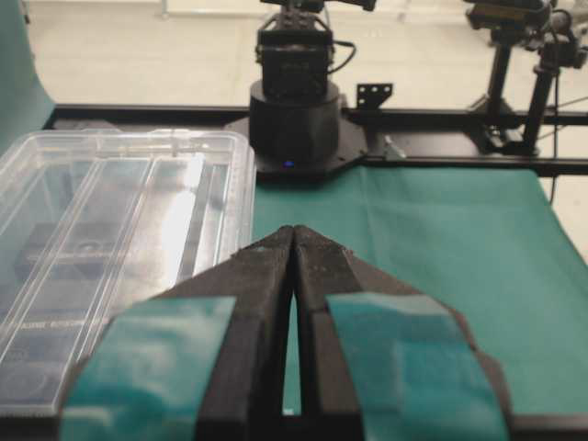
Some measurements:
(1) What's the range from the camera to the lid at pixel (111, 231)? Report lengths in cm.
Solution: Around 46.6 cm.
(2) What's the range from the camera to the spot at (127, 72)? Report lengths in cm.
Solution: Around 294.2 cm.
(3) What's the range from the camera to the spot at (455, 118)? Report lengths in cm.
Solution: Around 90.6 cm.
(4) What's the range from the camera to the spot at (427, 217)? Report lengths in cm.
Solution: Around 70.2 cm.
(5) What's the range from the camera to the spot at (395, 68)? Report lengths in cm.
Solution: Around 295.9 cm.
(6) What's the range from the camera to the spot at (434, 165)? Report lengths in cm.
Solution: Around 81.0 cm.
